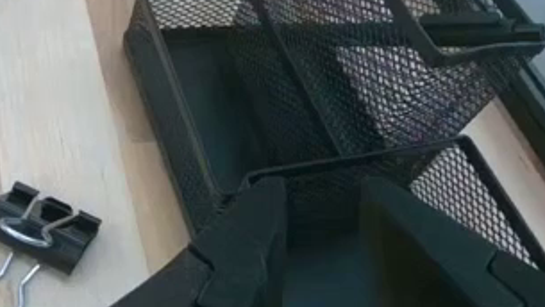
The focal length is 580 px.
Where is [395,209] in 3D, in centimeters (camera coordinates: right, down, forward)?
(1.9, 0.8, 9.1)

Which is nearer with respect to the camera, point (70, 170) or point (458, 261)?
point (458, 261)

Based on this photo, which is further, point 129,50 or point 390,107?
point 129,50

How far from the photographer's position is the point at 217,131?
0.813 feet

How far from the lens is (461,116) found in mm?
213

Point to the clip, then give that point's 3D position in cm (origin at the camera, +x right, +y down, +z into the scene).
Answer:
[41, 227], at (-7.4, 2.3, 18.8)

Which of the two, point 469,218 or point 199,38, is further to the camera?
point 199,38

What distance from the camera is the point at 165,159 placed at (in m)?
0.230

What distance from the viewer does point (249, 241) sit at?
0.078 metres

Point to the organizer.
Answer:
[358, 41]

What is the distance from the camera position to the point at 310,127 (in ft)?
0.760

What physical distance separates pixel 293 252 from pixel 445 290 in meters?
0.161

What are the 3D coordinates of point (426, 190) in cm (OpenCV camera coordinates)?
(6.6, 1.5, 25.4)

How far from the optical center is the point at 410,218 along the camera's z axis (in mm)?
87

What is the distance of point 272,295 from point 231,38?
8.08 inches

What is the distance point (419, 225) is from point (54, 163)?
166 millimetres

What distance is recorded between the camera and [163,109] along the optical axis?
0.222 m

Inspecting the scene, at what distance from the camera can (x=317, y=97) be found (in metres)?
0.227

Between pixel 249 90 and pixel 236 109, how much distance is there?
1.2cm
